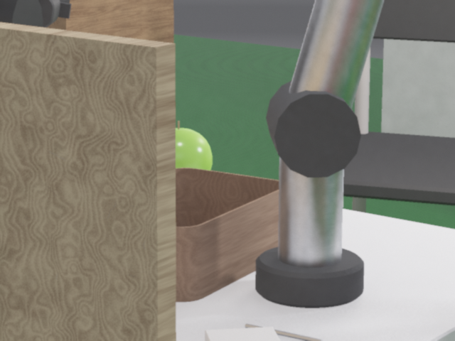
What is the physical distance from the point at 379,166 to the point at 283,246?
1.354 m

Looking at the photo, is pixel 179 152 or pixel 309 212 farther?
pixel 179 152

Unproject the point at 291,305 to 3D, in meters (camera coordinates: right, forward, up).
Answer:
(0.062, 1.496, -0.129)

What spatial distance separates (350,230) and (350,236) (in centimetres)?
2.6

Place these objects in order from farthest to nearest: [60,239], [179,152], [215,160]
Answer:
[215,160] > [179,152] > [60,239]

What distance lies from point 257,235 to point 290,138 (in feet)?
0.577

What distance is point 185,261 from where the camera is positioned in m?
1.502

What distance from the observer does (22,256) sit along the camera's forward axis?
1.112m

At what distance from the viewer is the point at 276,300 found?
1503 mm

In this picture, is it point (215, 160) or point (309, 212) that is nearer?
point (309, 212)

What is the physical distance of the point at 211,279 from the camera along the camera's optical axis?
153.3 centimetres

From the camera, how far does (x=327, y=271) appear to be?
4.906 feet

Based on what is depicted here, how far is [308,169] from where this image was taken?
146.9 cm

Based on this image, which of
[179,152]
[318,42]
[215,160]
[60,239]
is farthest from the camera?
[215,160]

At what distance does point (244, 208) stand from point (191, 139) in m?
0.342

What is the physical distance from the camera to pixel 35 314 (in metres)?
1.115

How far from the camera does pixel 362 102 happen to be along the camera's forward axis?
3104mm

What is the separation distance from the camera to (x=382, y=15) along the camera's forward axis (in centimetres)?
306.5

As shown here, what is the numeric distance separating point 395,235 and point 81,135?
75.0 centimetres

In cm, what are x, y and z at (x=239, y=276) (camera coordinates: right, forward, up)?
(1.3, 158.3, -10.8)

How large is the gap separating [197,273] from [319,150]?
0.171 metres

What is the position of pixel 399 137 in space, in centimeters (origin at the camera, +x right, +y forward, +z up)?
(34.1, 309.0, 6.5)
